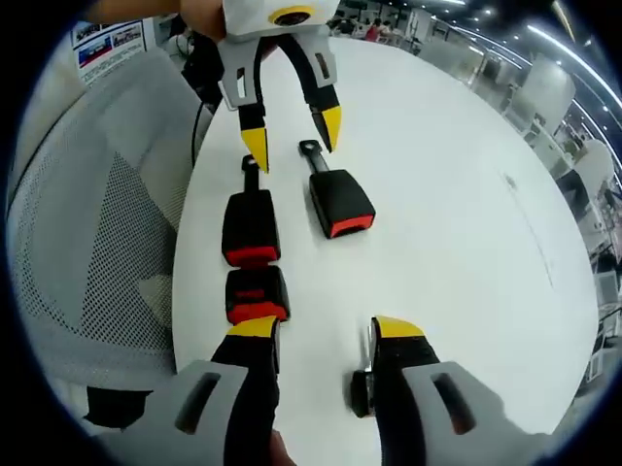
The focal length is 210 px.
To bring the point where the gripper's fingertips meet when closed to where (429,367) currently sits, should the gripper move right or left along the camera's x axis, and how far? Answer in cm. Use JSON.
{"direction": "right", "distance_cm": 3.8}

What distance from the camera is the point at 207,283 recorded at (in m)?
0.17

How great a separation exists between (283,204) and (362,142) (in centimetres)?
16.8

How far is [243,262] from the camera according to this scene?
170 mm

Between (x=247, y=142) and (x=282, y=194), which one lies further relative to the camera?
(x=282, y=194)

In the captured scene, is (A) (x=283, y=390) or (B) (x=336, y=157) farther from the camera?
(B) (x=336, y=157)

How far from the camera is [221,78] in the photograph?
0.403 feet

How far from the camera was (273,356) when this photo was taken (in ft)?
0.26

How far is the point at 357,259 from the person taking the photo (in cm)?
19.8

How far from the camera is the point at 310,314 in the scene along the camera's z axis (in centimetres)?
16.8

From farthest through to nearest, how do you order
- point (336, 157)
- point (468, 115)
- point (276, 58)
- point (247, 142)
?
1. point (276, 58)
2. point (468, 115)
3. point (336, 157)
4. point (247, 142)

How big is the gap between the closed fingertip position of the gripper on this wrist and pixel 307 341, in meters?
0.04

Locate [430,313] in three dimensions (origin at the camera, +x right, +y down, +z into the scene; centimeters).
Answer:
(11.3, 7.9, 17.3)

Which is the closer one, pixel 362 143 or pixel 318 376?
pixel 318 376

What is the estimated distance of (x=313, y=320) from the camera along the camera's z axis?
0.543 feet

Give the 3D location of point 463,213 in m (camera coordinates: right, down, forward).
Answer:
(0.213, -0.030, 0.245)

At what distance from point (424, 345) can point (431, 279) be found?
0.14 m

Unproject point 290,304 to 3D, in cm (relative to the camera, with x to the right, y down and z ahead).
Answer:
(-2.3, 6.1, 17.1)

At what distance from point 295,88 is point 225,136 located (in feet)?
0.72

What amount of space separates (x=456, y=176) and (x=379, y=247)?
0.712 ft

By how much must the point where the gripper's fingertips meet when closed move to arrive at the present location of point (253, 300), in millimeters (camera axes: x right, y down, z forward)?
(-51, -13, 16)

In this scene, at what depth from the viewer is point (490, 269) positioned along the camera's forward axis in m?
0.20

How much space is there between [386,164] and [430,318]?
8.27 inches

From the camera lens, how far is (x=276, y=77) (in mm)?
428

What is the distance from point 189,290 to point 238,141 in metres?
0.23

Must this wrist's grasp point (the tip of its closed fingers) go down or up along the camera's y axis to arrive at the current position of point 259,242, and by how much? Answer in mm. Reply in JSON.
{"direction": "up", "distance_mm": 55}

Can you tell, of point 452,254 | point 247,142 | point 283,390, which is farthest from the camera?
point 452,254
